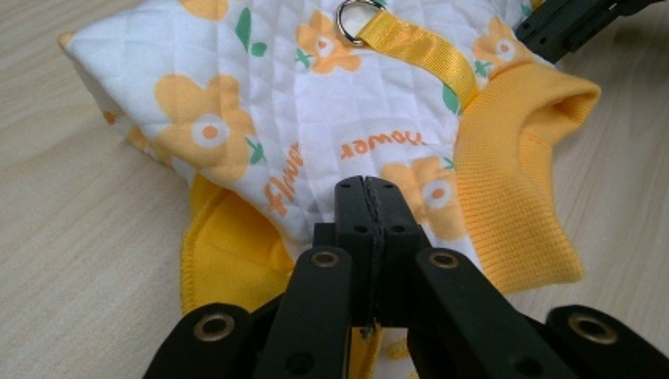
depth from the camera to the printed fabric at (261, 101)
Roughly 0.104 m
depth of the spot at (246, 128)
Roughly 0.094 m
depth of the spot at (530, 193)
Roughly 0.096 m
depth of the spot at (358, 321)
Roughly 0.080 m
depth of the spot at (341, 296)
Roughly 0.061 m
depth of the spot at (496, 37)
Roughly 0.142 m
